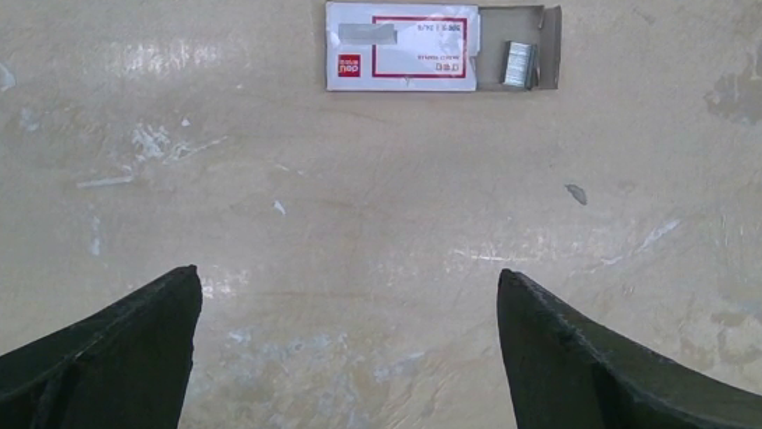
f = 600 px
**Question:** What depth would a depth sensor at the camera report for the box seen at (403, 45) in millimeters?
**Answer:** 268

